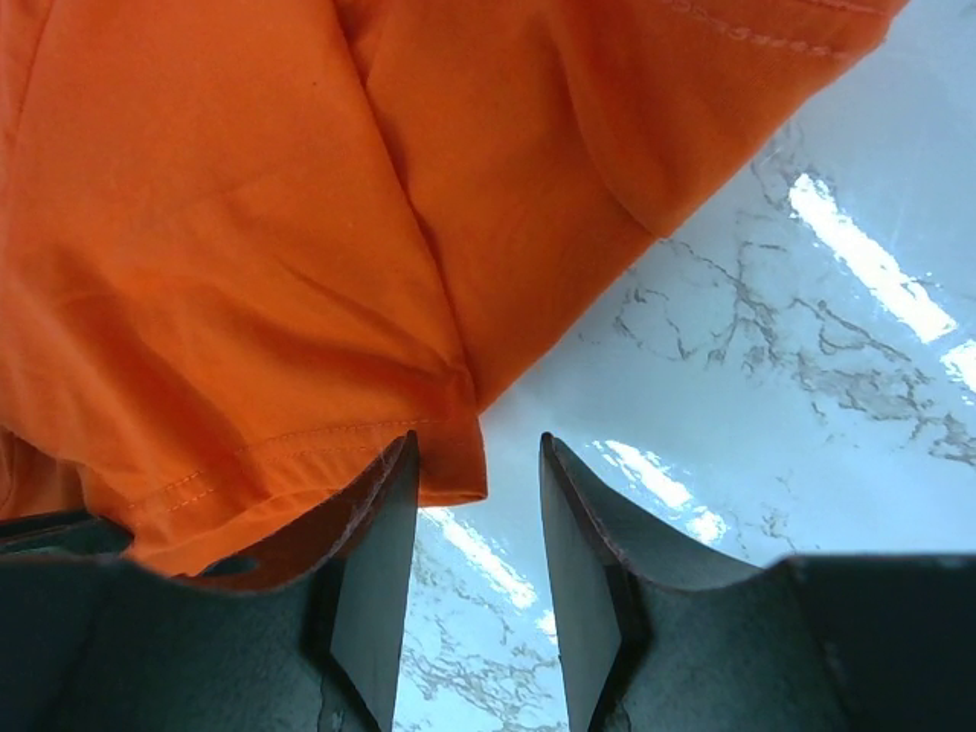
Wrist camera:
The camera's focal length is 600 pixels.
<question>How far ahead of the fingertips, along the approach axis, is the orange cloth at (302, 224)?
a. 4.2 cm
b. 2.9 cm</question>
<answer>a</answer>
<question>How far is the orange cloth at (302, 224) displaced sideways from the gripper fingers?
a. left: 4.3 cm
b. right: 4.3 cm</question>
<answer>a</answer>
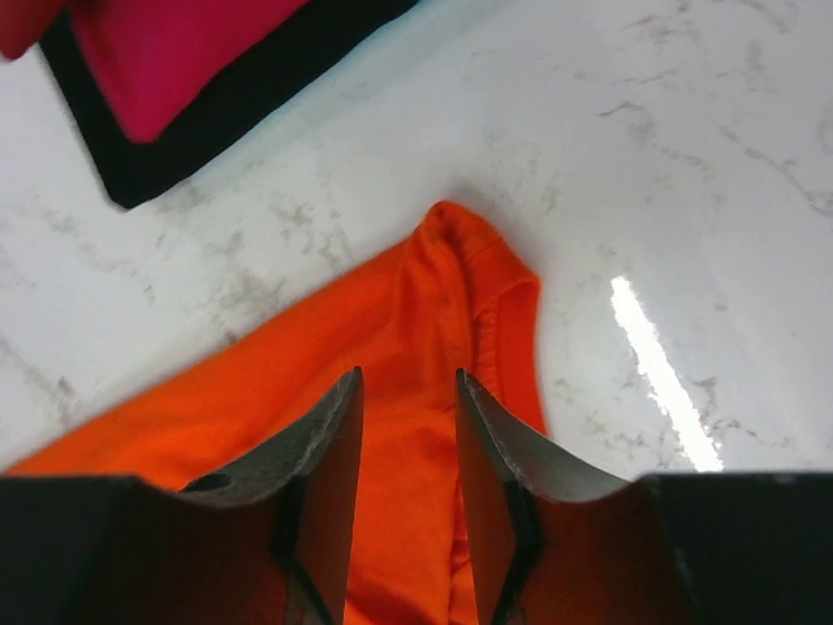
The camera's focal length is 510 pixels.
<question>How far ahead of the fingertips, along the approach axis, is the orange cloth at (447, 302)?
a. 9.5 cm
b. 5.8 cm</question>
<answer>b</answer>
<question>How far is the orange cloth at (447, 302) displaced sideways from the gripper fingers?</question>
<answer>Right: 1.6 cm</answer>
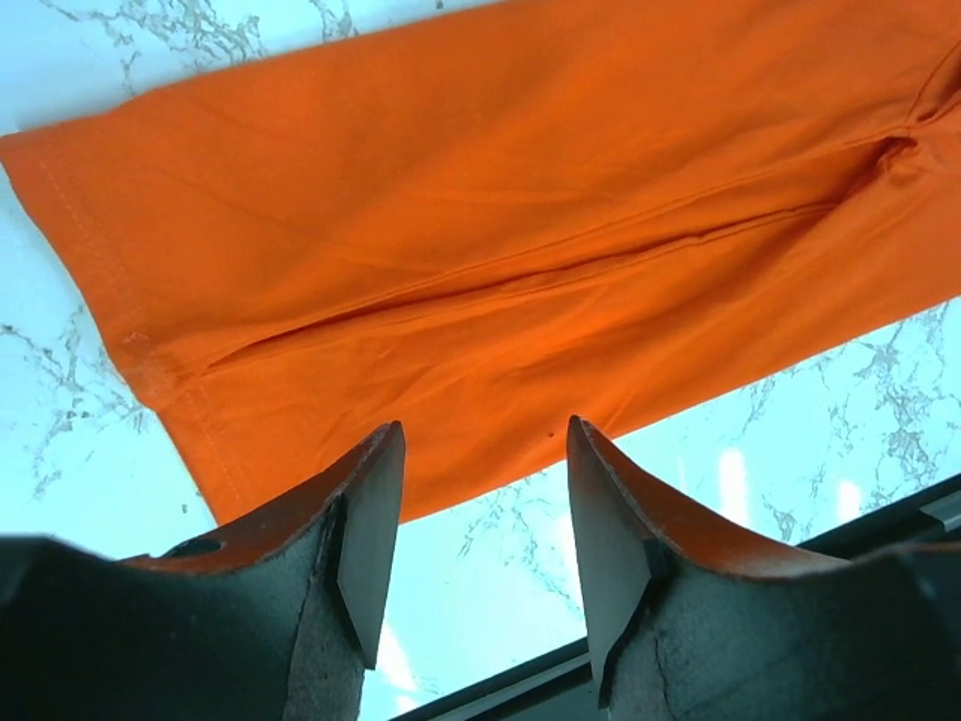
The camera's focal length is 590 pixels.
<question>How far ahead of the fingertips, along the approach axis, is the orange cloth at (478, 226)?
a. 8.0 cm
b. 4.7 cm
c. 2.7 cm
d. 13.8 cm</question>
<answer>d</answer>
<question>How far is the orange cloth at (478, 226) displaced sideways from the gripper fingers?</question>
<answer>Left: 0.3 cm</answer>
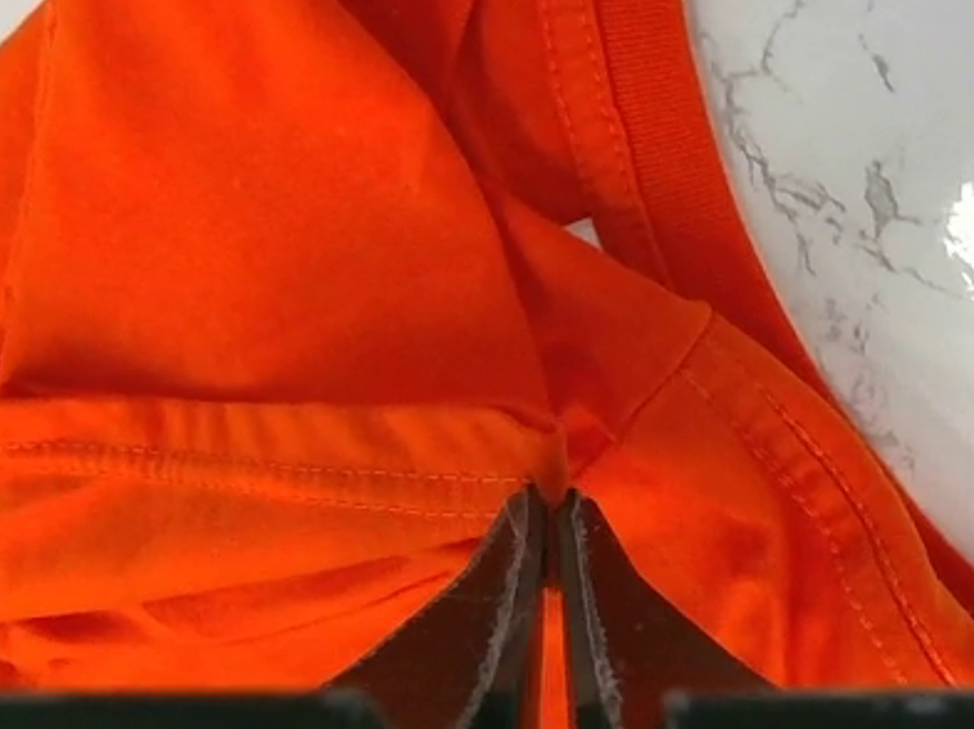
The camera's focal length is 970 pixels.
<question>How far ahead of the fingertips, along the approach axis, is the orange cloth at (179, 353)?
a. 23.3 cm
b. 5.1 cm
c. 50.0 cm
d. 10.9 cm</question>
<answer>b</answer>
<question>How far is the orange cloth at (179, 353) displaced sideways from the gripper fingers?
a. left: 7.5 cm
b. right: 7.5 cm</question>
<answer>a</answer>
